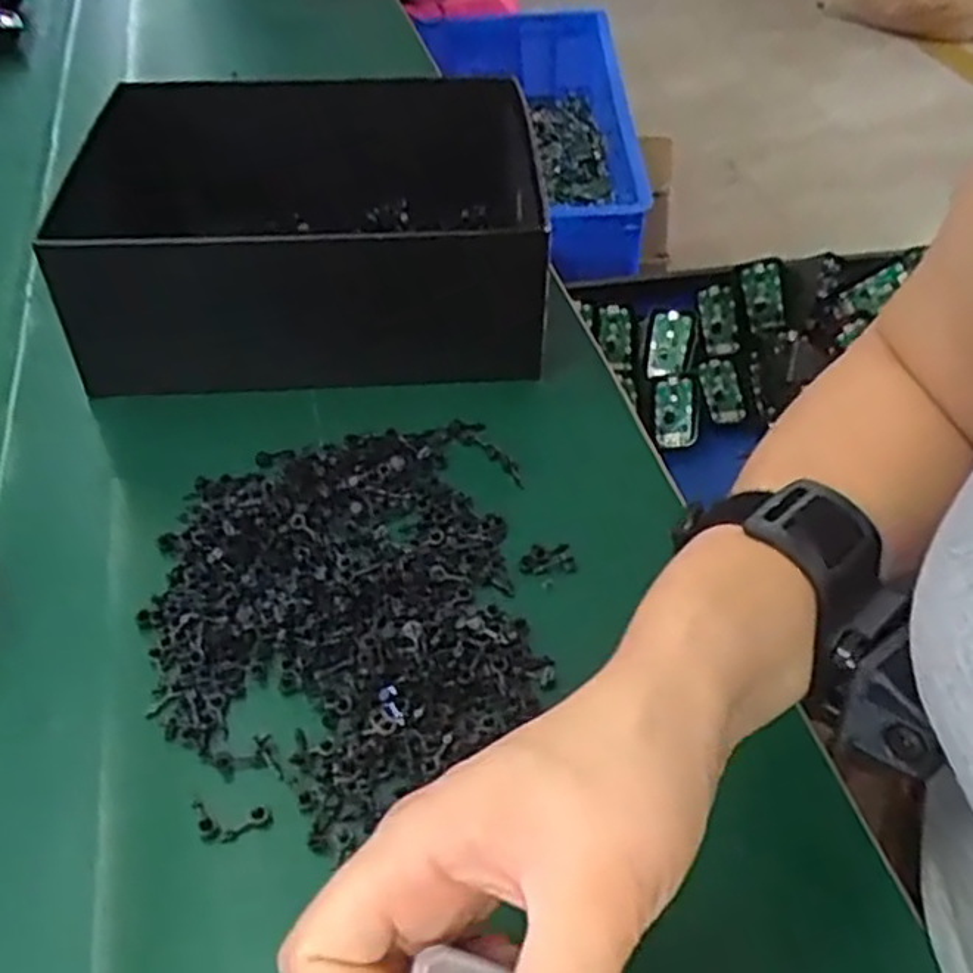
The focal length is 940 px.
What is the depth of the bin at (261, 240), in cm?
51.0
